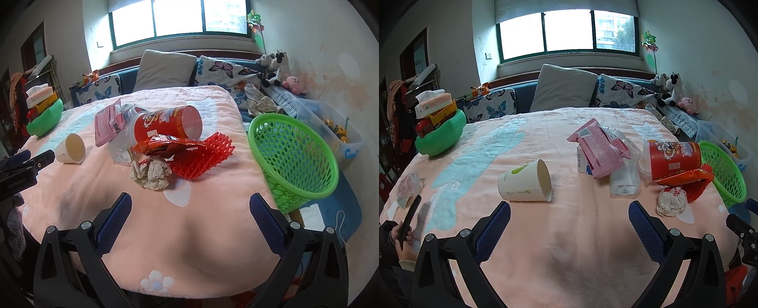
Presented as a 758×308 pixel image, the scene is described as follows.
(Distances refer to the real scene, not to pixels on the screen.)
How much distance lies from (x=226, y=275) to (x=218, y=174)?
0.160m

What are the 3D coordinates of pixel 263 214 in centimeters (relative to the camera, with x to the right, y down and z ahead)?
(5.0, 4.2, 8.5)

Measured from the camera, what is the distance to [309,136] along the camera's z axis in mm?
321

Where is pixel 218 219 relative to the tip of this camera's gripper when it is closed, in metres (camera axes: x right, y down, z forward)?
(0.037, 0.055, 0.055)

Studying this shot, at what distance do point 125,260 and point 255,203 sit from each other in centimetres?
17.6

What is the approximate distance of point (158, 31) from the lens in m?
1.475

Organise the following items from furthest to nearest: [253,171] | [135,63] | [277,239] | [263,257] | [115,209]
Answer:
[135,63] > [253,171] > [263,257] > [115,209] > [277,239]

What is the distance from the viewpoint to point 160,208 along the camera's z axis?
0.203 m

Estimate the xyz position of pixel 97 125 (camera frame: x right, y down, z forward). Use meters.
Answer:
(-0.199, -0.058, 0.265)

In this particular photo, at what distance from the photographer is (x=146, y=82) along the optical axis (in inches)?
43.96

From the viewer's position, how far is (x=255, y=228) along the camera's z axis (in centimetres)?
16.6

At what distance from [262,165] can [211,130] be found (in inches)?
5.93

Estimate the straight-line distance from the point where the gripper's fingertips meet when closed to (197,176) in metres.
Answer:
0.091

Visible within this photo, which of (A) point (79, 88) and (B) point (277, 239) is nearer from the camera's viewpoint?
(B) point (277, 239)

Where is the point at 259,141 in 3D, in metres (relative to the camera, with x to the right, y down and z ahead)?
(0.195, -0.032, 0.385)

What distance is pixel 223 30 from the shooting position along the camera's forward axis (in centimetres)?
145.6

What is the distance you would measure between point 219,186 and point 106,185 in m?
0.204

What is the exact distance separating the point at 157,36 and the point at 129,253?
7.431ft

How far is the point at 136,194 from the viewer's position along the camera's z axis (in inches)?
8.74

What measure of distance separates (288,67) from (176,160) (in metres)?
1.327

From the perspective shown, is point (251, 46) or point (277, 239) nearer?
point (277, 239)

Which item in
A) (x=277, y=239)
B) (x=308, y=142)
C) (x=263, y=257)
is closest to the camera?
(x=277, y=239)

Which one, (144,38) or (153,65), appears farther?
(144,38)

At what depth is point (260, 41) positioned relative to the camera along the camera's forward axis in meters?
1.100

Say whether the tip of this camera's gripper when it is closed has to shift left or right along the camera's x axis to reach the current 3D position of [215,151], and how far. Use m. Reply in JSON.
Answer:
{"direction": "right", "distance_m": 0.035}

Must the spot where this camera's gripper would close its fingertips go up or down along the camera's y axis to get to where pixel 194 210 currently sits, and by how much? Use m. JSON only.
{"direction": "down", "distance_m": 0.046}

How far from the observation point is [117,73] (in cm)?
118.4
